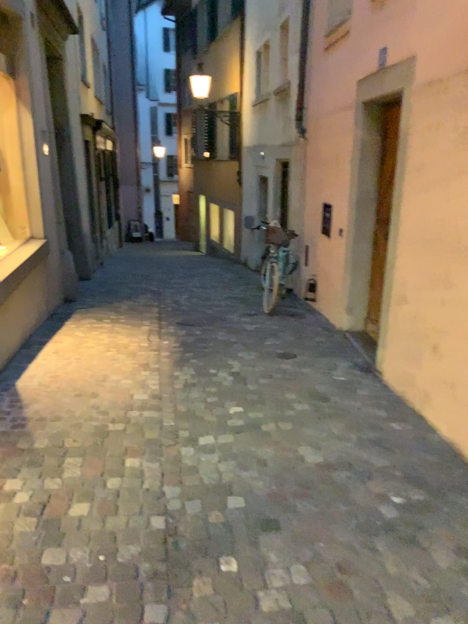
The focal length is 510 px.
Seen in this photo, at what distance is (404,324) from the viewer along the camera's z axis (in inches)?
142

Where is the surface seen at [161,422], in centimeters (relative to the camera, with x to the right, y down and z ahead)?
(-45, 73, 322)

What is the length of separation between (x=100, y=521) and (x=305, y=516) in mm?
877

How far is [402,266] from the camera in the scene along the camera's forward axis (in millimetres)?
3678

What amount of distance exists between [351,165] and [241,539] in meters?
3.60

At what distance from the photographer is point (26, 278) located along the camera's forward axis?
485cm

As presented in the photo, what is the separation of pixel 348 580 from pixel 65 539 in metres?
1.11

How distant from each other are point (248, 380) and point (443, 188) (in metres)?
1.95

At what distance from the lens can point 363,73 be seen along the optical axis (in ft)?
14.5

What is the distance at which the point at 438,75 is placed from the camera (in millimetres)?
2979

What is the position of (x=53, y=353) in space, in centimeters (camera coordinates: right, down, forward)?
(-156, 42, 448)

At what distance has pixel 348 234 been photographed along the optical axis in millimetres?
4906

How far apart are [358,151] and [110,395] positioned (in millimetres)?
3022

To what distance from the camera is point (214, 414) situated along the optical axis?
3340mm

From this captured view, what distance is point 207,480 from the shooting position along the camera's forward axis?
100 inches

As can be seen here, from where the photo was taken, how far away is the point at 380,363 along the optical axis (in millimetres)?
4109

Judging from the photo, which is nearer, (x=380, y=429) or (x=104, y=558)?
(x=104, y=558)

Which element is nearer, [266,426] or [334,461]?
[334,461]

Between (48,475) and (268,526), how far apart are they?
3.63ft

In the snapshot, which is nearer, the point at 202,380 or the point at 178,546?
the point at 178,546

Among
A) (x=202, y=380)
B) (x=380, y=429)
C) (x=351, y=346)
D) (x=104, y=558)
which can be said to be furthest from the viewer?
(x=351, y=346)

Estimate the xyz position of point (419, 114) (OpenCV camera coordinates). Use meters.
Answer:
(1.16, -1.19, 3.20)

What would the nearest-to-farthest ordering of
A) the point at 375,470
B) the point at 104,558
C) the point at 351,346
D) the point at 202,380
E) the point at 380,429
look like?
1. the point at 104,558
2. the point at 375,470
3. the point at 380,429
4. the point at 202,380
5. the point at 351,346
